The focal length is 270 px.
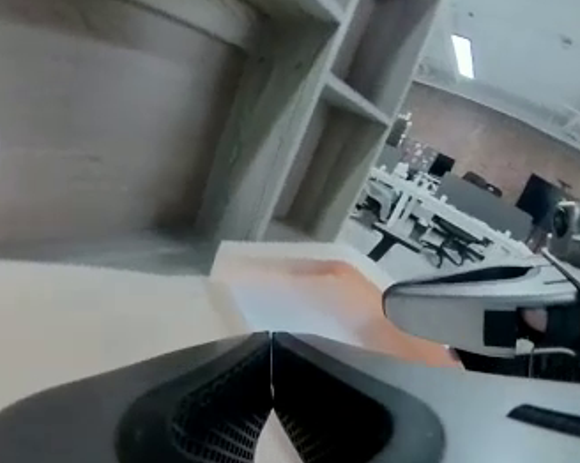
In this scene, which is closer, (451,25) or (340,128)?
(340,128)

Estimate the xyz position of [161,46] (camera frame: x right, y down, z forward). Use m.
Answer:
(-0.141, -0.203, 0.233)

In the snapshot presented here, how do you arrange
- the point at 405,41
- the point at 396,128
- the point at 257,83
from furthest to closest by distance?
the point at 396,128 → the point at 405,41 → the point at 257,83

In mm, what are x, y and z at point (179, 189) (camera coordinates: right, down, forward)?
(-162, -59, 366)

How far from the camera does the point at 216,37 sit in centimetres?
26.9

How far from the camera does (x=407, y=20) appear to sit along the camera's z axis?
39.8 centimetres

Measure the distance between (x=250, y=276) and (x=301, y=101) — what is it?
0.231 metres

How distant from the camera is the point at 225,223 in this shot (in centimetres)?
37.5

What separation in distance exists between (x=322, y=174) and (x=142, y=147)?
367 mm

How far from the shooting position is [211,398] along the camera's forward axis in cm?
6.8

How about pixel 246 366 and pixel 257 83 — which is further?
pixel 257 83

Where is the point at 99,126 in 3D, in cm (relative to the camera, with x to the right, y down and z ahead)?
(-20.9, -11.3, 23.7)

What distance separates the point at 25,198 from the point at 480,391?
0.376 meters

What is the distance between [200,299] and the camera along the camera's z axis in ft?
0.958

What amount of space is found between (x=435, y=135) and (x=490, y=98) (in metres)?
1.082

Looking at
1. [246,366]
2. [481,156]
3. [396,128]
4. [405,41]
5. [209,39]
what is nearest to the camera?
[246,366]

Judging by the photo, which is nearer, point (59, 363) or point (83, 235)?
point (59, 363)

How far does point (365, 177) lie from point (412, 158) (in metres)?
2.179

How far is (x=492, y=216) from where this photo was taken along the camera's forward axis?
6.158 ft

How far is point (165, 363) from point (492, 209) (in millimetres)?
2449

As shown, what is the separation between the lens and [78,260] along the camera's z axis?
0.254m

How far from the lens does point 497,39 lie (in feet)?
7.735

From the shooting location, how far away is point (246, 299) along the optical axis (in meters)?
0.325
